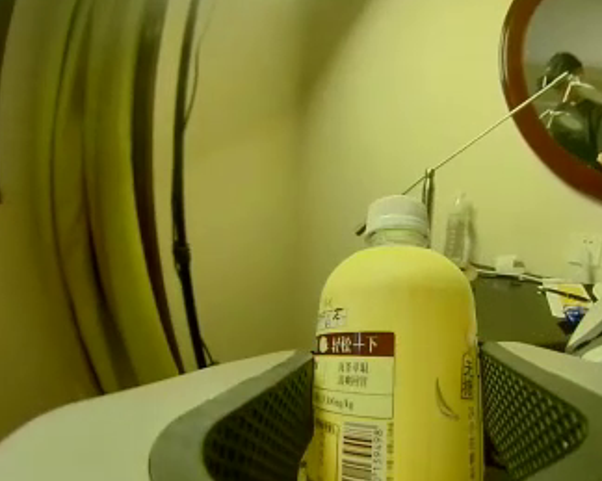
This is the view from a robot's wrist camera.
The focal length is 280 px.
> Camera distance of the smooth yellow plastic bottle near (402, 353)?
7.5 centimetres.
> Report the depth value at the spot at pixel (175, 199).
53.5 centimetres.
> Work out how far the spot at pixel (288, 324) is from the camera's viewpoint.
130.5 centimetres.
> How far from the camera would you say the spot at pixel (448, 93) is?
68.5 centimetres.
> Depth reading at the spot at pixel (398, 162)?
84.4 centimetres.
> Is the spot at pixel (277, 246) out past 200 centimetres from the camera? (Y/N)
N.
> How far is the spot at pixel (275, 429) from me, looking through this camera?
7.8 centimetres.
> In this picture, how far from the camera is the spot at pixel (311, 394)?
9.6 centimetres.
